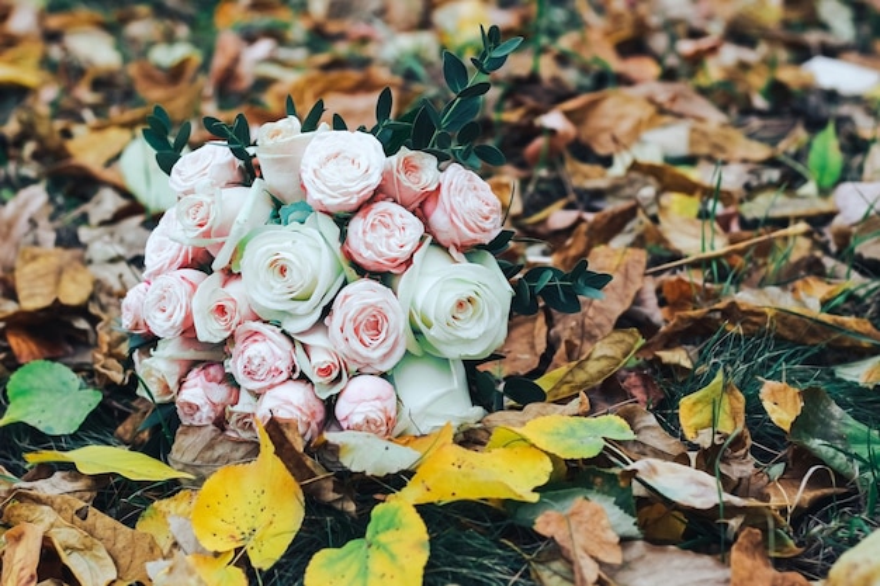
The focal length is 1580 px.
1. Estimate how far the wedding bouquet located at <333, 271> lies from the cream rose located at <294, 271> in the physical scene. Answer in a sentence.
The 3D distance between the cream rose located at <294, 271> and the wedding bouquet located at <333, 271> comes to 0.025 metres.
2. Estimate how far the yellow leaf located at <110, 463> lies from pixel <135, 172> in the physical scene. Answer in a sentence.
The 3D distance between pixel <135, 172> and the yellow leaf located at <110, 463> comes to 0.415 metres.
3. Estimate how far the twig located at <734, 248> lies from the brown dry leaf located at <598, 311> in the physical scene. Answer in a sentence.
The 3D distance between the brown dry leaf located at <598, 311> and the twig located at <734, 248> comes to 0.113 metres.
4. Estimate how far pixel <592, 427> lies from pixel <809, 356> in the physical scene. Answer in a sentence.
The 3D distance between pixel <809, 356> and pixel <592, 427> comes to 0.200 metres.
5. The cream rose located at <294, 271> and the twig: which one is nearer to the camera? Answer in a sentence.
Of the cream rose located at <294, 271> and the twig, nearest the camera position is the cream rose.
